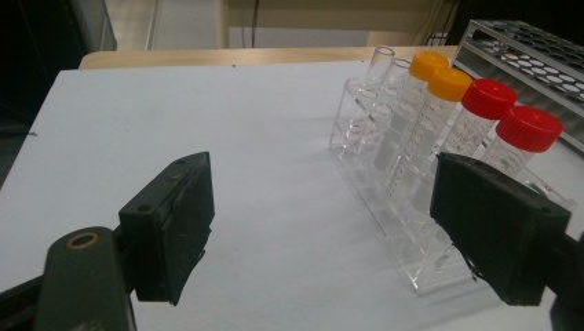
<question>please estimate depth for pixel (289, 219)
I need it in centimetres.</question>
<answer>22.5 cm</answer>
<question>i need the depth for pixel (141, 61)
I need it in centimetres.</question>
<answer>42.0 cm</answer>
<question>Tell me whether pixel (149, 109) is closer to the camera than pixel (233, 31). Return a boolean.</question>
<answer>True</answer>
